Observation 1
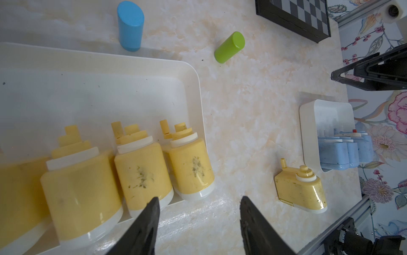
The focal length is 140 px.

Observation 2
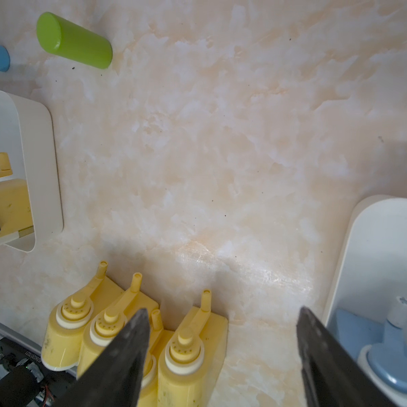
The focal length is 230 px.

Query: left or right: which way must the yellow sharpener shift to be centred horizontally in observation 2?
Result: Right.
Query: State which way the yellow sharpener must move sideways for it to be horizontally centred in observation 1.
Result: Left.
